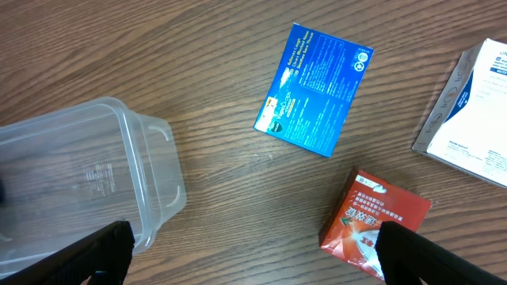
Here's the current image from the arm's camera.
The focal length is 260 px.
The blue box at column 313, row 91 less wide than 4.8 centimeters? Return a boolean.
false
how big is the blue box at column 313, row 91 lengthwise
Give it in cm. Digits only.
11.1
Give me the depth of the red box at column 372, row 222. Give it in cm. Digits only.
24.1
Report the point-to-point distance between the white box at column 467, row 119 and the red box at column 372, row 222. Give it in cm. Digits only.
12.2
